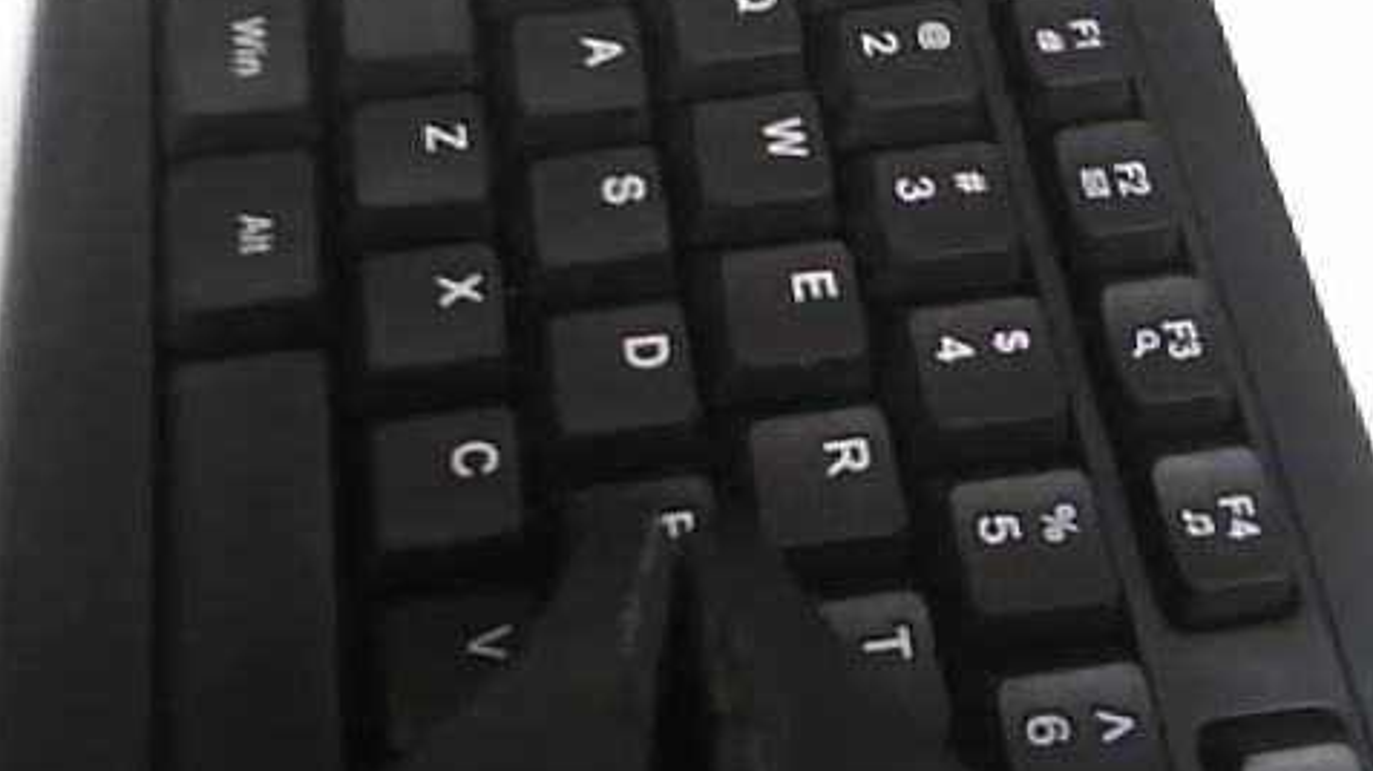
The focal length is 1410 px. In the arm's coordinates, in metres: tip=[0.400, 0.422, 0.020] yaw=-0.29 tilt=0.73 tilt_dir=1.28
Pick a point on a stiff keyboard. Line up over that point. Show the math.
Stiff keyboard: at (102, 375)
Spot straight below the gripper: (672, 706)
Offset right in the image ≈ -0.060 m
Offset up in the image ≈ 0.034 m
Image right, in the arm's axes = (cos(yaw), sin(yaw)) = (cos(-0.29), sin(-0.29)) = (0.958, -0.286)
Image up, in the arm's axes = (-sin(yaw), cos(yaw)) = (0.286, 0.958)
Move = offset right × image right + offset up × image up = -0.060 × (0.958, -0.286) + 0.034 × (0.286, 0.958) = (-0.048, 0.050) m
Target = tip + move = (0.400, 0.422) + (-0.048, 0.050) = (0.352, 0.472) m
Length of the move = √((-0.048)² + 0.050²) = 0.069 m
Lined up to begin with (within 0.02 m)? 0.069 ≥ 0.02, so no
